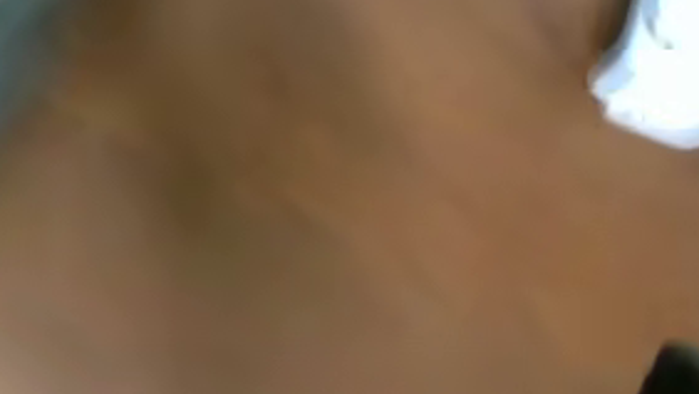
what's the real distance the point at x=655, y=179 to the point at x=251, y=370
In inches, please. A rough figure will do.
Answer: approximately 14 inches
closer to camera: the point at x=655, y=179 or the point at x=251, y=370?
Answer: the point at x=251, y=370
The point at x=697, y=377 is how far from the point at x=105, y=26? In inches, please. A rough figure will do.
Answer: approximately 20 inches
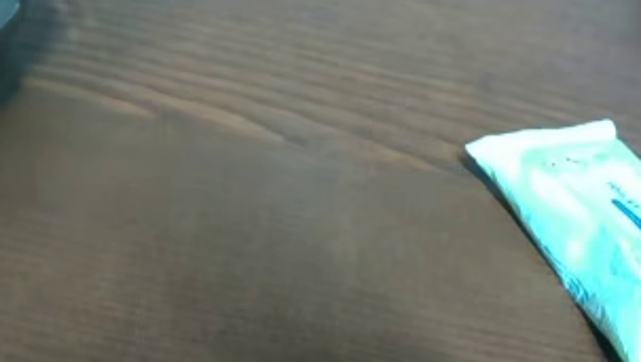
what's the real distance the point at x=20, y=128 to the point at x=407, y=24
In inches, please. A rough figure will do.
Answer: approximately 8 inches
The point at x=233, y=316 is how far from the point at x=436, y=45? In inches, please. A rough figure will do.
Answer: approximately 8 inches
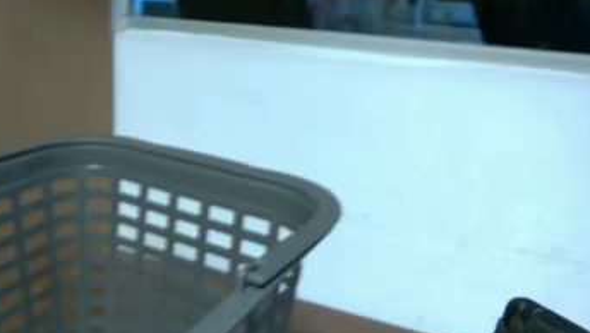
what's the real distance the point at x=124, y=115 to the point at x=74, y=28
In inches, please. A rough figure will do.
Answer: approximately 7 inches
The point at x=242, y=55 is how far from the point at x=405, y=78? In inches, please. A rough figure will do.
Answer: approximately 9 inches
